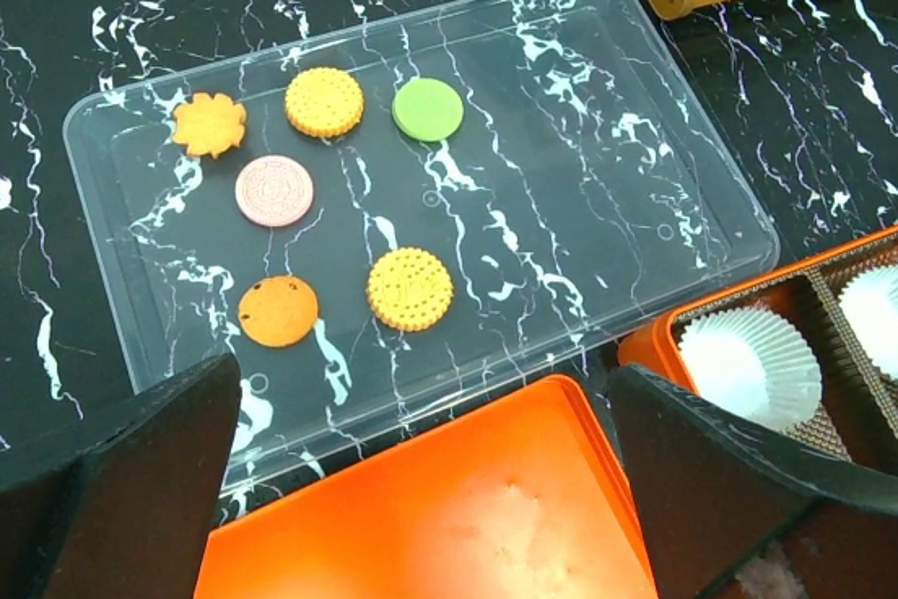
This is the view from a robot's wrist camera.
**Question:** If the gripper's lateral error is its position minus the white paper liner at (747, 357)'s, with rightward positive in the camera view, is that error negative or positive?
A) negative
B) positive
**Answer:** A

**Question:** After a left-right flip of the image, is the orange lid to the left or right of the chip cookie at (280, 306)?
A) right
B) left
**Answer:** B

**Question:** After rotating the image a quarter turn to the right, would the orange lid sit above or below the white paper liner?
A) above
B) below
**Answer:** A

